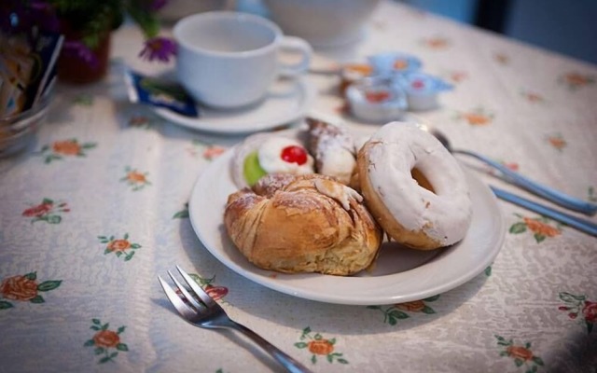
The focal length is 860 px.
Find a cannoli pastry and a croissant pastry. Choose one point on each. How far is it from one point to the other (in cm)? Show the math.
Cannoli pastry: at (332, 150), depth ≈ 61.2 cm
Croissant pastry: at (302, 226), depth ≈ 52.4 cm
Gap across the image ≈ 5.4 cm
Depth gap = 61.2 − 52.4 = 8.8 cm
Straight-line distance = √(gap across the image² + depth gap²) = √(5.4² + 8.8²) = 10.3 cm
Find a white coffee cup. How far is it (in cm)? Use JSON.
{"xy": [233, 57], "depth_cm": 67.5}
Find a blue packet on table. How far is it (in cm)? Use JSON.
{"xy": [159, 93], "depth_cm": 70.8}
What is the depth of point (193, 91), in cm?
70.7
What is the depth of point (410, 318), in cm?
53.7
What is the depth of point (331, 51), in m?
0.842
